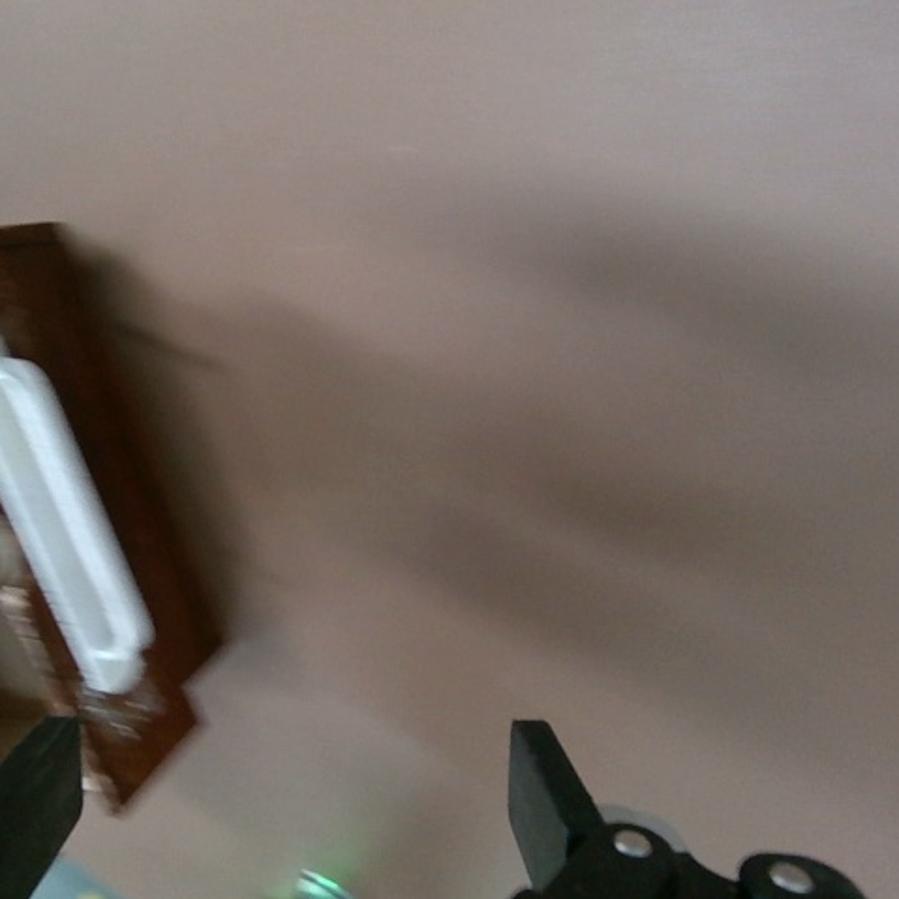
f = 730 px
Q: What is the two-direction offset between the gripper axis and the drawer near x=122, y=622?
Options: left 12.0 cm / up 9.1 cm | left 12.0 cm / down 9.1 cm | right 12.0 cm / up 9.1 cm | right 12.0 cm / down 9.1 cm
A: left 12.0 cm / down 9.1 cm
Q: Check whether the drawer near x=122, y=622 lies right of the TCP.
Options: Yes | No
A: No
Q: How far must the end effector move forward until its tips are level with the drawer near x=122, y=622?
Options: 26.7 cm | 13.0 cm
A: 26.7 cm
